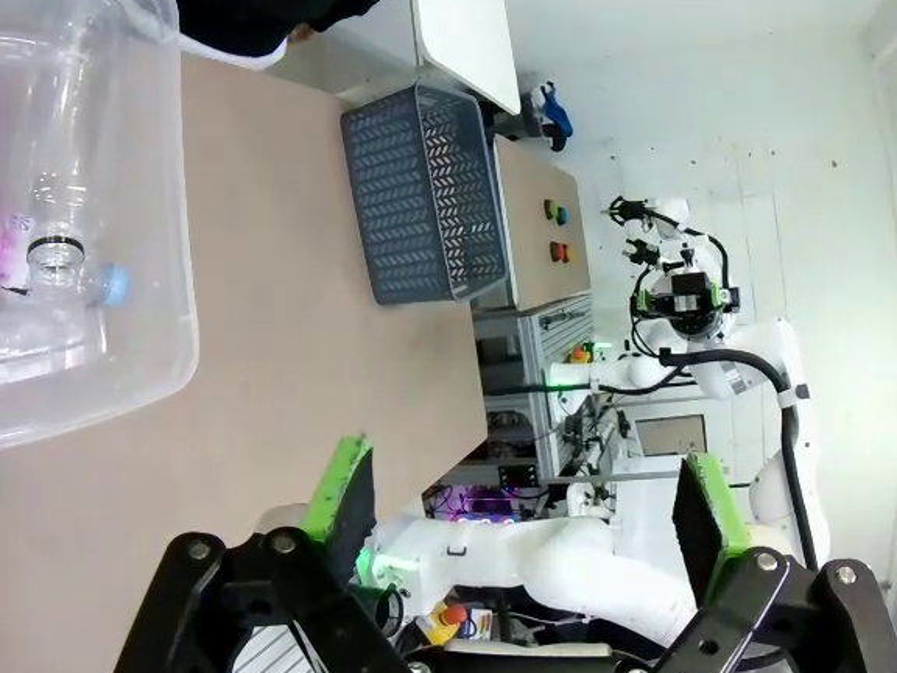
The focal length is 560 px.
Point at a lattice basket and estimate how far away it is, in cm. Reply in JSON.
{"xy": [419, 190], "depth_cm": 71.4}
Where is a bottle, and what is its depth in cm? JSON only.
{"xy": [53, 256], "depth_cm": 35.1}
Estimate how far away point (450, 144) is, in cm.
95.9
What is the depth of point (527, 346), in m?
2.053
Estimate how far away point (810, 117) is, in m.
2.779
